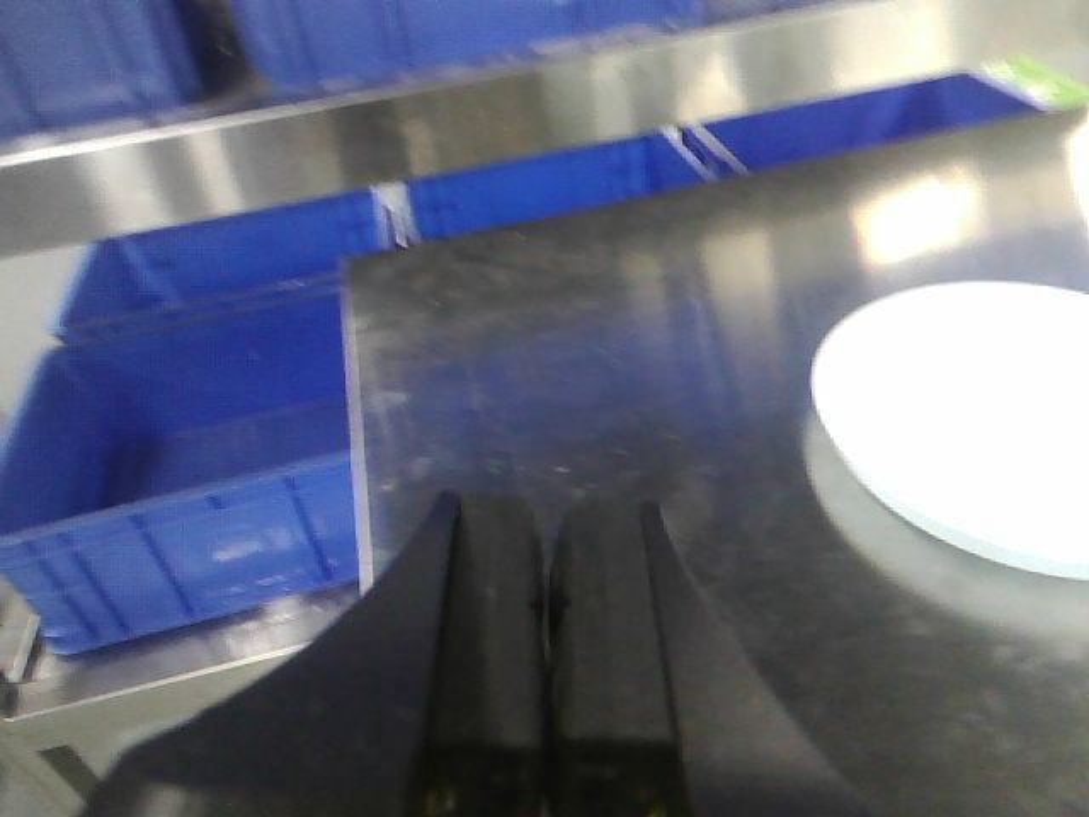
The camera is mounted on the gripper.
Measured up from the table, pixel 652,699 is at 20.7 centimetres.
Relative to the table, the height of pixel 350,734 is 21.8 centimetres.
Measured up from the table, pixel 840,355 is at 1.6 centimetres.
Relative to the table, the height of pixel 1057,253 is 0.0 centimetres.
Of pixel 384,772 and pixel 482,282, pixel 482,282 is lower.
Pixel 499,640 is 20.2 centimetres above the table.
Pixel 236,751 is 22.2 centimetres above the table.
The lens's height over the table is 28.0 centimetres.
